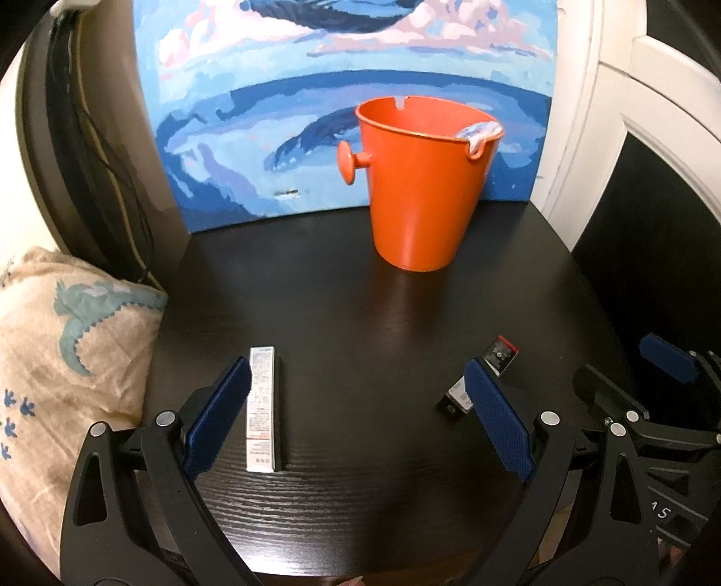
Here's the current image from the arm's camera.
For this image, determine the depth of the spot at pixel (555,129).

roughly 297mm

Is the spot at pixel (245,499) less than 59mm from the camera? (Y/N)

N

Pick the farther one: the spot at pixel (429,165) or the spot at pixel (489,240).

the spot at pixel (489,240)

